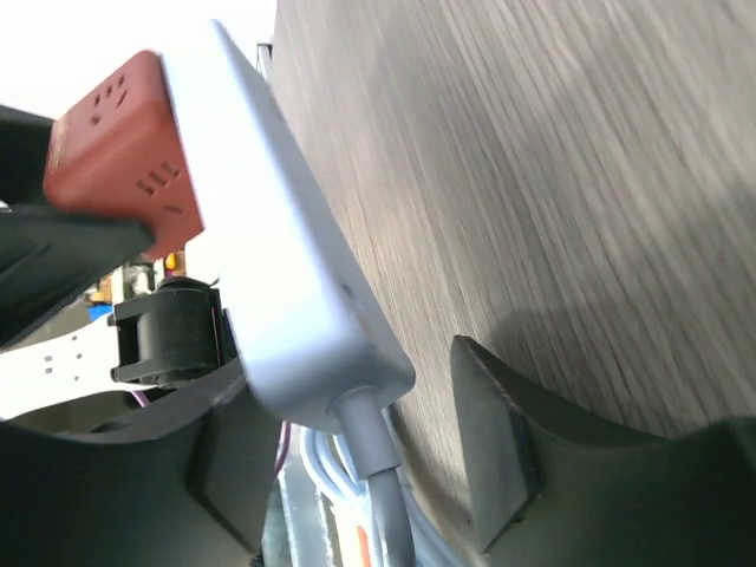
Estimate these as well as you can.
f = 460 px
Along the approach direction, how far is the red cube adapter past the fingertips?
Approximately 5.4 cm
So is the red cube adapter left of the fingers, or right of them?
Left
